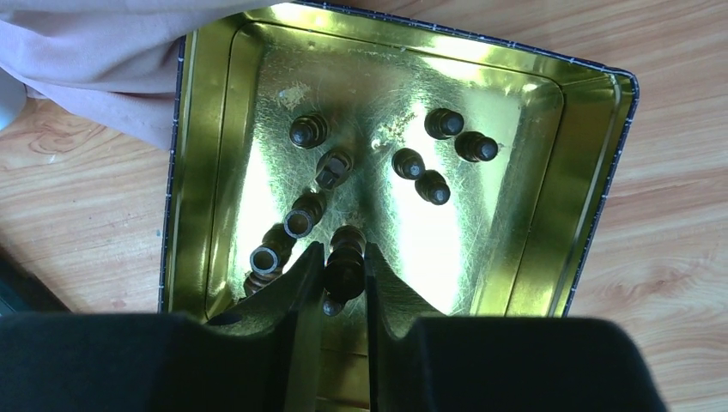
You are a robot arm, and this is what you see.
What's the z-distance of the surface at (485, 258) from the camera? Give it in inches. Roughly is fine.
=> 8
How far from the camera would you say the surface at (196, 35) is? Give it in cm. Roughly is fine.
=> 14
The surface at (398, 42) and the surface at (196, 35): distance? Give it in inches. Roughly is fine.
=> 4
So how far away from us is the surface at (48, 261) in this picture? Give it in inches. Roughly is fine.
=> 8
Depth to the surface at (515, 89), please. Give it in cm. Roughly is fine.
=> 18
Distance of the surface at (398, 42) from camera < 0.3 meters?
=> yes
